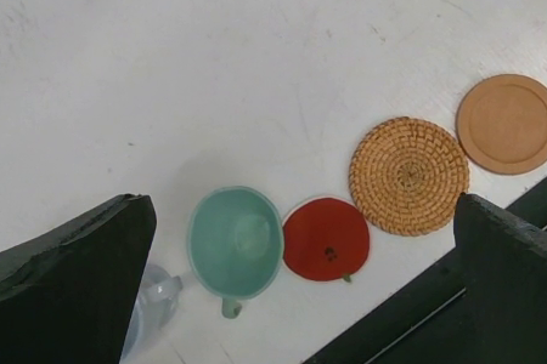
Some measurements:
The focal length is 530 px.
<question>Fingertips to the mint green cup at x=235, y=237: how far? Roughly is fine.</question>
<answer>Approximately 0.37 m</answer>
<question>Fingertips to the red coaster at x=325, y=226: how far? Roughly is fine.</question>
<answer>Approximately 0.35 m</answer>
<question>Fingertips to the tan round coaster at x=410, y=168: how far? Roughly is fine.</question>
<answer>Approximately 0.35 m</answer>
